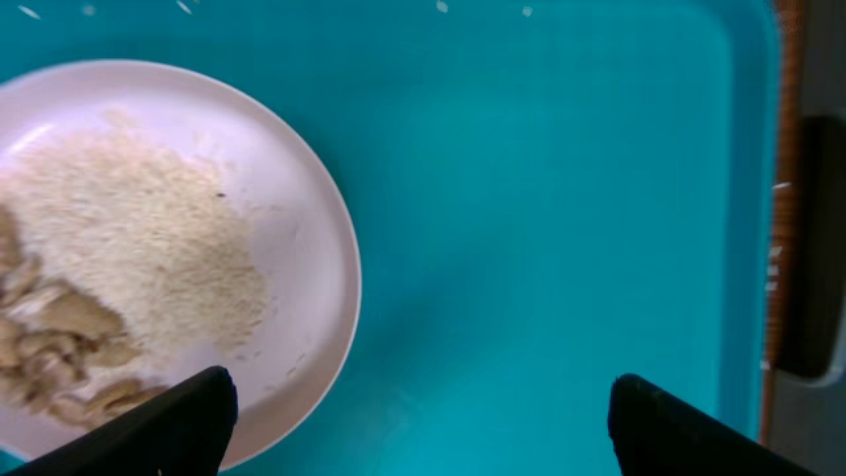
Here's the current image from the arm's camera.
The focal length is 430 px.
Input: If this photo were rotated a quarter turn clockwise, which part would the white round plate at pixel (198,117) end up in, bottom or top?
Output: Top
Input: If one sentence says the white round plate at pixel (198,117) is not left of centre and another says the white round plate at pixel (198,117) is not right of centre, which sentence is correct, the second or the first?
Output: The second
